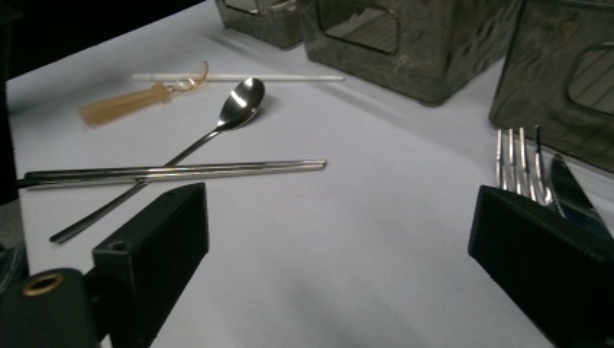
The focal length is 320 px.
depth to the steel knife at column 572, row 190 (inches) = 6.1
shallower of the steel fork at column 516, row 163 and the shiny steel spoon at column 235, row 108 = steel fork
the spot at pixel column 611, row 186 camera range (inches) = 6.1
